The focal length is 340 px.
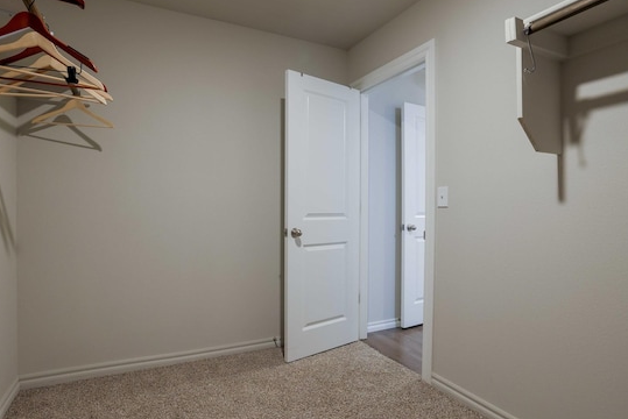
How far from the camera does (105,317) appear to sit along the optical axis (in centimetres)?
211

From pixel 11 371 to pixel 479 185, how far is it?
9.03 feet

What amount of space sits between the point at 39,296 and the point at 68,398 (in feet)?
2.02

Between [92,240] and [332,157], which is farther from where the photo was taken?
[332,157]

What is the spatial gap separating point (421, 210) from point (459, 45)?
164cm

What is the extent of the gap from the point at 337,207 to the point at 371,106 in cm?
109

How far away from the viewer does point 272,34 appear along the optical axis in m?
2.66

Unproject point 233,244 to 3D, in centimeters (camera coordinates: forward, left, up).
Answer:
(251, 60, -26)

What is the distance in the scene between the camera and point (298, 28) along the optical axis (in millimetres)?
2596

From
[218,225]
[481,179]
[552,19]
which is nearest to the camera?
[552,19]

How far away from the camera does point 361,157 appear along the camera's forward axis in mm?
2839

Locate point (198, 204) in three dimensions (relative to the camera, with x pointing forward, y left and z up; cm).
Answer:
(238, 82, 4)

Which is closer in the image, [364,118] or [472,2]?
[472,2]

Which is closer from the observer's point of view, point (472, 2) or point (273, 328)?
point (472, 2)

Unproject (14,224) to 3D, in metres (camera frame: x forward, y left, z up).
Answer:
(1.86, 1.73, -0.08)

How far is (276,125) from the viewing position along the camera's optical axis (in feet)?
8.77

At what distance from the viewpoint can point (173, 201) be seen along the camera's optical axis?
2.30 m

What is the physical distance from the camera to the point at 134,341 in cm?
219

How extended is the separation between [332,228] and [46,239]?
187 cm

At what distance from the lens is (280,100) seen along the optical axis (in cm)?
269

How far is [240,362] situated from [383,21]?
262 centimetres

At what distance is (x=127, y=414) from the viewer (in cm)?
171

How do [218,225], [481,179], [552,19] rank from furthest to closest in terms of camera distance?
[218,225], [481,179], [552,19]
